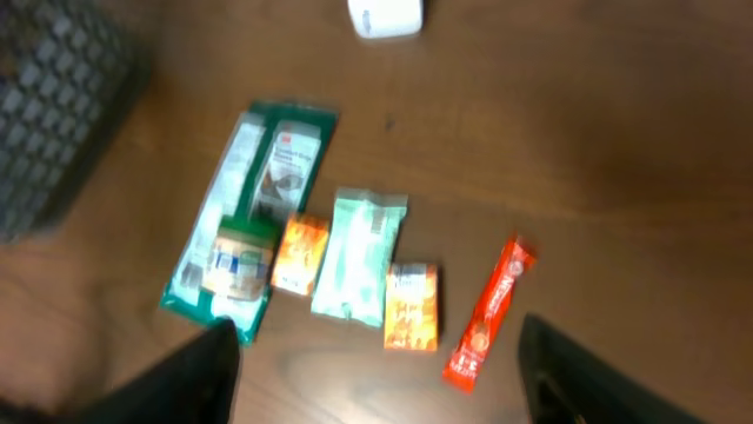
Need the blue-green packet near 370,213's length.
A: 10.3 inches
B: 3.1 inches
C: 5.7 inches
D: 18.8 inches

C: 5.7 inches

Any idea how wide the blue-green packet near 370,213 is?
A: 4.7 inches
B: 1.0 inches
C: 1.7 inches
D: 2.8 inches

D: 2.8 inches

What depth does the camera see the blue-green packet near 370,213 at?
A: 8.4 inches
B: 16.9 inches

B: 16.9 inches

